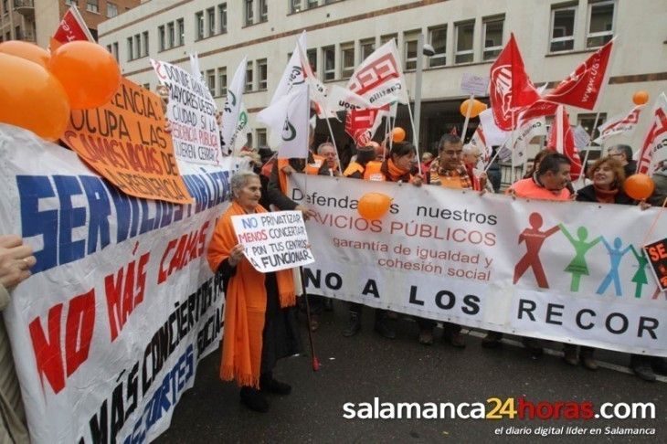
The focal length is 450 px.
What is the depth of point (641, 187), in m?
3.792
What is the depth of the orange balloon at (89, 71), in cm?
179.8
